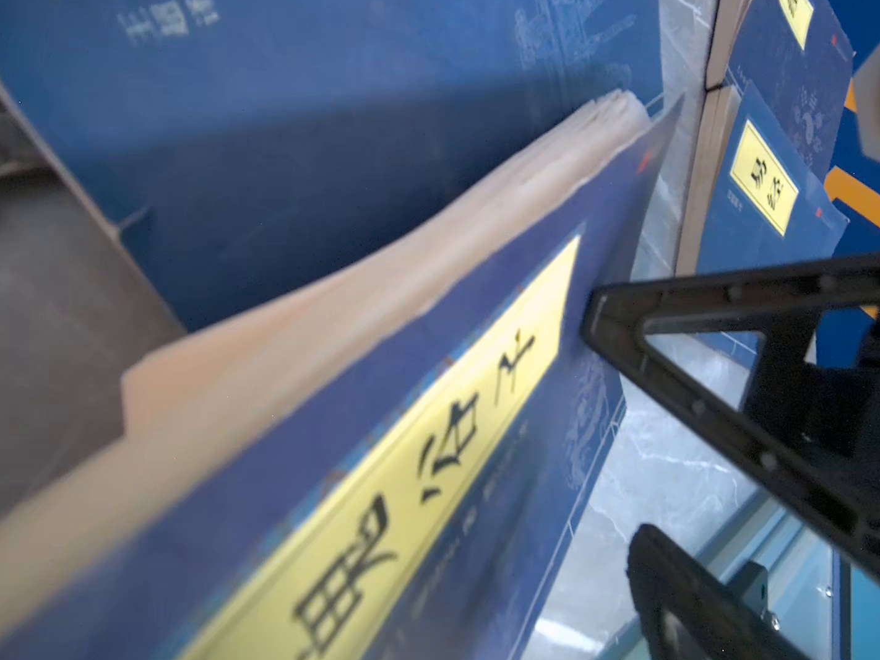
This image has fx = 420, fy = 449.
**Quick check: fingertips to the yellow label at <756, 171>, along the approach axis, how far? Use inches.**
approximately 7.6 inches

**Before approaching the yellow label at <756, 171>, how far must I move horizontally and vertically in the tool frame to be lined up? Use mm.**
right: 197 millimeters and up: 47 millimeters

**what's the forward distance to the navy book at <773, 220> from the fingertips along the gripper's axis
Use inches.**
approximately 7.9 inches

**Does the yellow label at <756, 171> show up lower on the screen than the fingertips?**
no

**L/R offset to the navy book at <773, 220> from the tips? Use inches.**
right: 8.9 inches

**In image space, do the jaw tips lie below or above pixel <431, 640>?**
above

